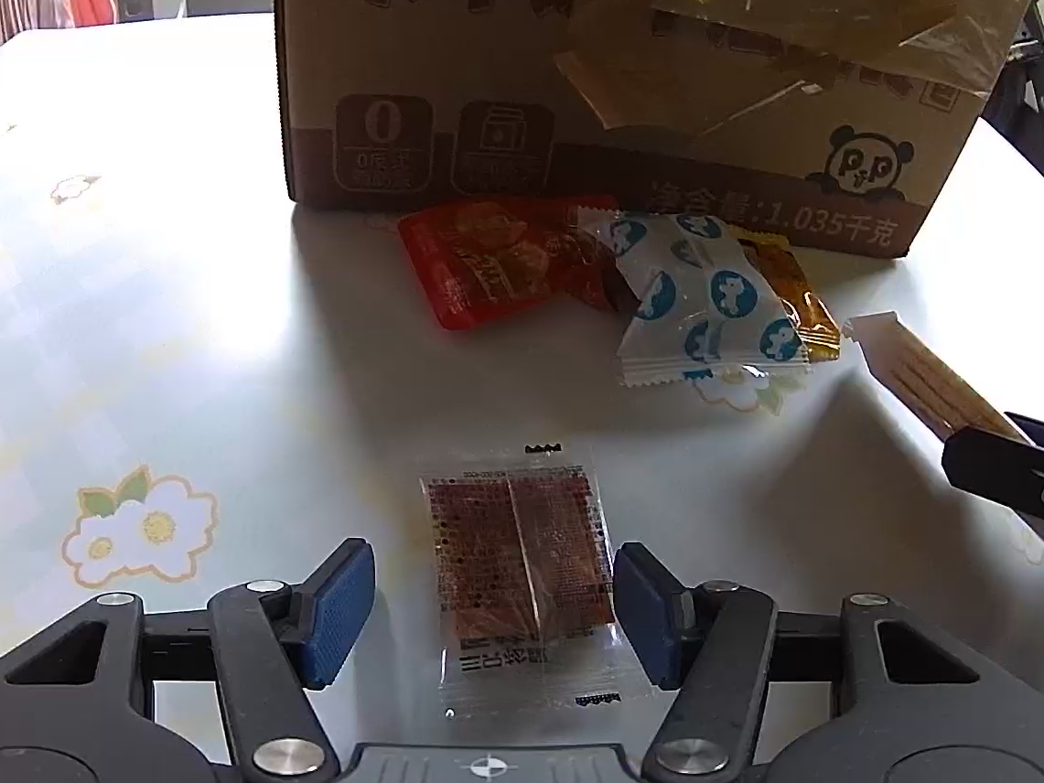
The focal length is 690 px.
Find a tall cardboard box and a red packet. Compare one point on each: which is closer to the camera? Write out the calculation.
Tall cardboard box: pixel (749, 1), depth ≈ 19.6 cm
Red packet: pixel (485, 256), depth ≈ 23.5 cm
Depths: 19.6 < 23.5
Closer to the camera: tall cardboard box
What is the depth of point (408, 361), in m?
0.217
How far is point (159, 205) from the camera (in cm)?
26.2
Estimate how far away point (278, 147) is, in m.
0.298
